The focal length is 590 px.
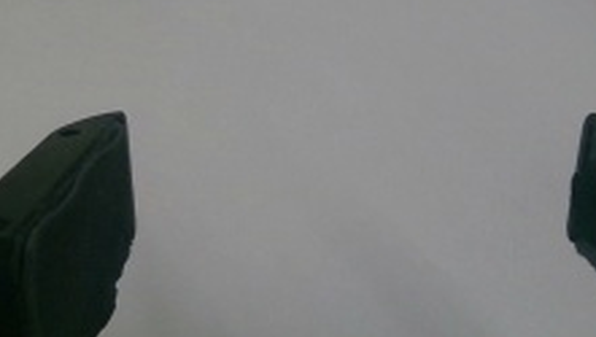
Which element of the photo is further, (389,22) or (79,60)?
(389,22)

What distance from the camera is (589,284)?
0.20m

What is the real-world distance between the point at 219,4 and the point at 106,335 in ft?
0.49

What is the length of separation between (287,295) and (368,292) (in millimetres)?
24

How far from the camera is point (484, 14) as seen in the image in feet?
0.98

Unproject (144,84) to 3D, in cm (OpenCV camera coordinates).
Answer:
(-5.3, -2.9, 20.1)

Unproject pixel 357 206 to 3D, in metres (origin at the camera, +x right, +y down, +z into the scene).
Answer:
(0.019, 0.012, 0.191)

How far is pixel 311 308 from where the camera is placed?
0.536 ft

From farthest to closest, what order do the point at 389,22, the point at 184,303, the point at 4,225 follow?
the point at 389,22
the point at 184,303
the point at 4,225

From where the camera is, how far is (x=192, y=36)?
0.739 ft

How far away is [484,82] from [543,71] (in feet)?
0.13

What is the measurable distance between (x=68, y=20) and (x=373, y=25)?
5.13 inches

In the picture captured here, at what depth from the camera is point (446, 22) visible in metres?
0.28

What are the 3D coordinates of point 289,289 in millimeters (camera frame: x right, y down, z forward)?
(-2, 33, 166)

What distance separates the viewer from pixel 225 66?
0.719 ft

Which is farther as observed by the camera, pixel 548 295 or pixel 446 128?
pixel 446 128

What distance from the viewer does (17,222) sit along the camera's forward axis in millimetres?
66

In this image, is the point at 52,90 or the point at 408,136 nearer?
the point at 52,90

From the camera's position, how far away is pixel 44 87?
0.619 feet

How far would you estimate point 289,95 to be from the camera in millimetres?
217

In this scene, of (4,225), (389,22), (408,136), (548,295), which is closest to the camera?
(4,225)

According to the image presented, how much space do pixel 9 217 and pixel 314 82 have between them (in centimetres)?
16.9

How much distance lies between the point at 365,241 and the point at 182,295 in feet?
0.19
